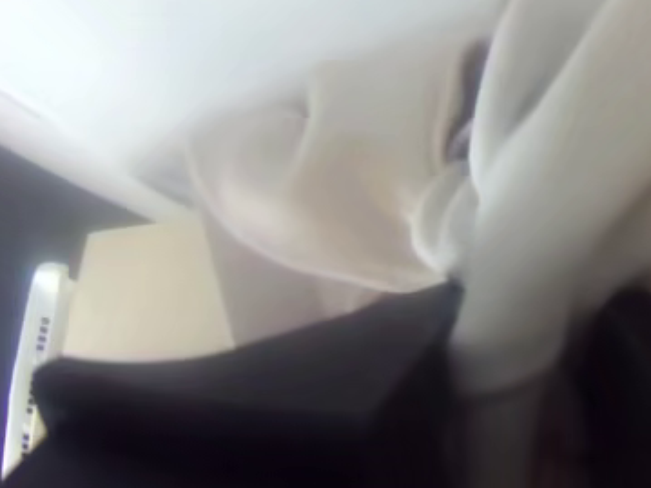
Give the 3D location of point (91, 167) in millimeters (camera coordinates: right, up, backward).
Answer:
(-624, 166, -1550)

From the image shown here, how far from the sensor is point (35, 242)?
185.1 centimetres

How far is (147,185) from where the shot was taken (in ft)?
4.917

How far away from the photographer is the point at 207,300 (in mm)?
593

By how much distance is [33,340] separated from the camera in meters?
1.311

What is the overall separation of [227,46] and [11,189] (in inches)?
55.89

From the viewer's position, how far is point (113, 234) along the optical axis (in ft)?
2.942

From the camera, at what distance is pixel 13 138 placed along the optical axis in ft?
5.247

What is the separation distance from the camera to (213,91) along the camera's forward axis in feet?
2.745

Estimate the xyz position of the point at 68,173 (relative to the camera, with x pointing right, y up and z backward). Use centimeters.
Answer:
(-78.7, 16.9, -175.6)

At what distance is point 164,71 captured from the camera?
0.819 m

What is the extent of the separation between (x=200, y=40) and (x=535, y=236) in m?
0.678

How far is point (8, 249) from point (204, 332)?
1515mm

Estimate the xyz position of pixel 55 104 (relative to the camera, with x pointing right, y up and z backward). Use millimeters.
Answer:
(-556, 239, -1144)

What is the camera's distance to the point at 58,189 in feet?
6.130
